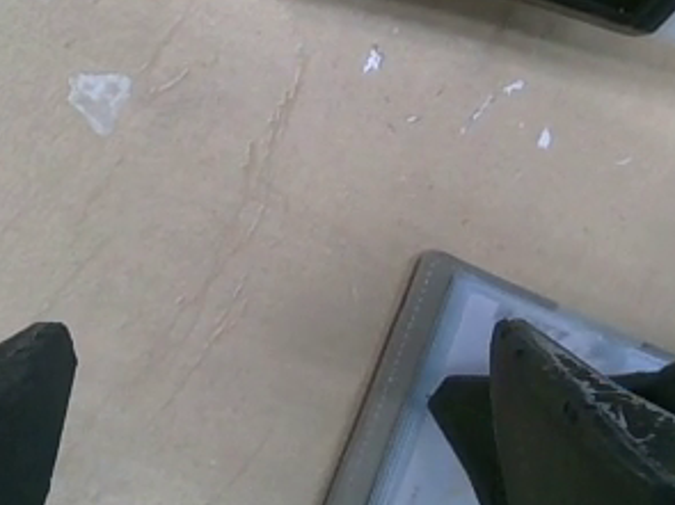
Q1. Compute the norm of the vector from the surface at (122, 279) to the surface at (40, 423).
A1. About 4.7 inches.

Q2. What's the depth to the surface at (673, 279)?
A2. 13.4 inches from the camera.

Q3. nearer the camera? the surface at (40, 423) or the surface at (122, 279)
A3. the surface at (40, 423)

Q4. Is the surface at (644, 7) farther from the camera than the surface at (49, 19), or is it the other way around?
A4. That would be the surface at (644, 7).

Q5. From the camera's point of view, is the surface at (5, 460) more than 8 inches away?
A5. No

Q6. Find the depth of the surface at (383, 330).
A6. The depth is 11.2 inches.

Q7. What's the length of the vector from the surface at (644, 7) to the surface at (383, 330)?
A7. That's roughly 5.1 inches.

